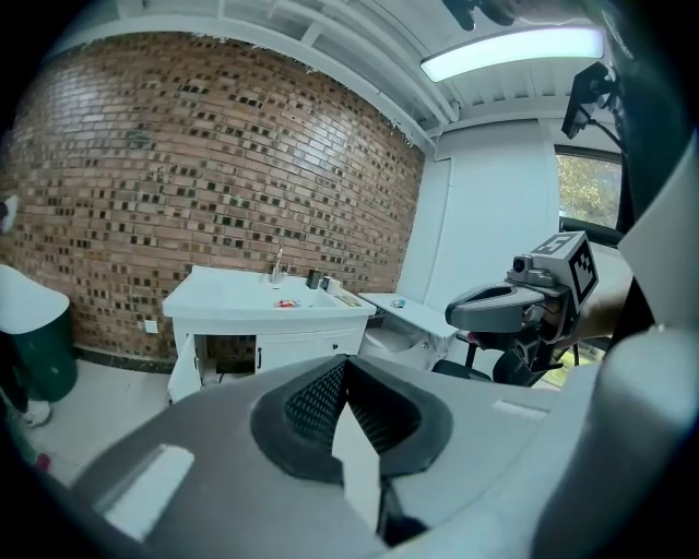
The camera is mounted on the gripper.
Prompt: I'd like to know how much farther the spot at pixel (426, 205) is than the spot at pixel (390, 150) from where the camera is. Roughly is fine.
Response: 1 ft

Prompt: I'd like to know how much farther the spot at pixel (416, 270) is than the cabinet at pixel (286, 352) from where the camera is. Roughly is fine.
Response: 3 ft

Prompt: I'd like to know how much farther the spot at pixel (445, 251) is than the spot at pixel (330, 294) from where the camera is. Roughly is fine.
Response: 1 ft

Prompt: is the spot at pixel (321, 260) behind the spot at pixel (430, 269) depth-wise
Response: no

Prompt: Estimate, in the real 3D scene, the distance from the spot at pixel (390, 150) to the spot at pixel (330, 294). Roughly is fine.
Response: 5 ft

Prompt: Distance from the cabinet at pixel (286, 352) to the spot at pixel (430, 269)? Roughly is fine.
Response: 5 ft

